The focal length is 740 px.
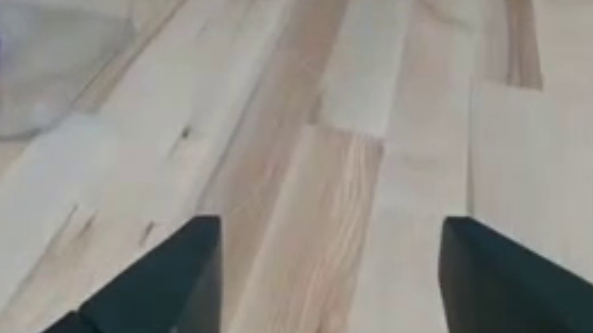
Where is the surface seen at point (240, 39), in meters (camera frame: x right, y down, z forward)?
(-0.038, -0.085, 0.491)

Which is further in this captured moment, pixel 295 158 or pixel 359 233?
pixel 295 158

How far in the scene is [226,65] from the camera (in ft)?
1.515

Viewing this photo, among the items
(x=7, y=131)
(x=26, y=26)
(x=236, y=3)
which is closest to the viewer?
(x=7, y=131)

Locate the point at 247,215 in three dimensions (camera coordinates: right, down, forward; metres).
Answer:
(-0.024, 0.023, 0.352)

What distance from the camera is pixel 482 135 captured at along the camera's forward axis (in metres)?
0.421

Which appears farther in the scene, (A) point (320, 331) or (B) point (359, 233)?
(B) point (359, 233)

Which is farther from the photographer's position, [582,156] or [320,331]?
[582,156]

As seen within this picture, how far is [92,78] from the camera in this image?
434 millimetres

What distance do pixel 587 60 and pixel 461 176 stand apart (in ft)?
0.579

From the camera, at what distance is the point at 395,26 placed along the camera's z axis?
52.3 cm

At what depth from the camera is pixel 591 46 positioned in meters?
0.519

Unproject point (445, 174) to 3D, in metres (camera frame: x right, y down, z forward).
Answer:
(0.077, 0.004, 0.389)

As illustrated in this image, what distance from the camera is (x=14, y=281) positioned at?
1.005ft

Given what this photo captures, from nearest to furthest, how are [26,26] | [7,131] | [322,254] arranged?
[322,254], [7,131], [26,26]

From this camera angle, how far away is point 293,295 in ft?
1.033

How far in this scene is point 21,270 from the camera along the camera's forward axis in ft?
1.026

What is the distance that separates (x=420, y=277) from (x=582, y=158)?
14.1 cm

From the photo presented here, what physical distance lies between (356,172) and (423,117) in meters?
0.069

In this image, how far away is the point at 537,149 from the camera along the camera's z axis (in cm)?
41.3

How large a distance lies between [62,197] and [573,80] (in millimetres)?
323

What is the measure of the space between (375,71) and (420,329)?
208 mm

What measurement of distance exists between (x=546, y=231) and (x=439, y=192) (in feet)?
0.176
